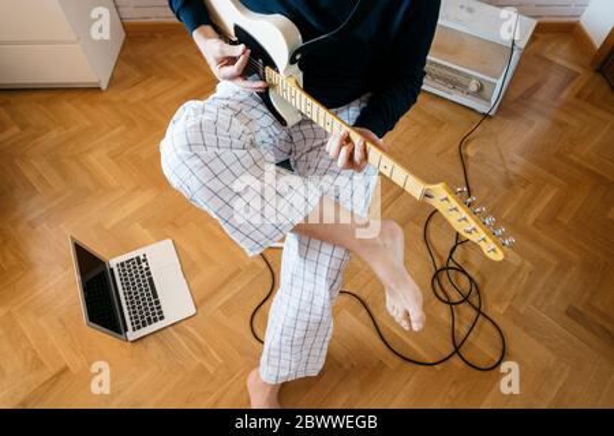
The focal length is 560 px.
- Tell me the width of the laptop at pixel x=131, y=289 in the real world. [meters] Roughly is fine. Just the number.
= 0.4
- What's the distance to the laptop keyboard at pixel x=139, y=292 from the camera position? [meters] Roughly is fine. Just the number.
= 2.1
